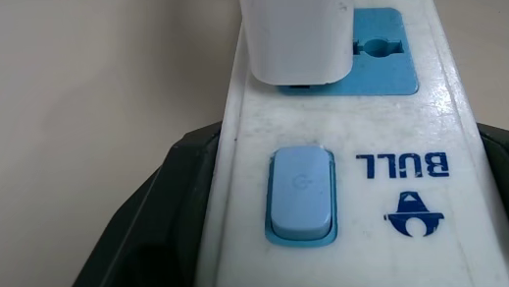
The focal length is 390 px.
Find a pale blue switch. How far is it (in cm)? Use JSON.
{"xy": [300, 208], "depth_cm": 6.9}
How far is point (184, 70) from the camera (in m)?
0.15
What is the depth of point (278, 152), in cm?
7.7
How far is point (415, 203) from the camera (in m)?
0.07
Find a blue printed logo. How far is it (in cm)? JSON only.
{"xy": [412, 206], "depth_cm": 7.2}
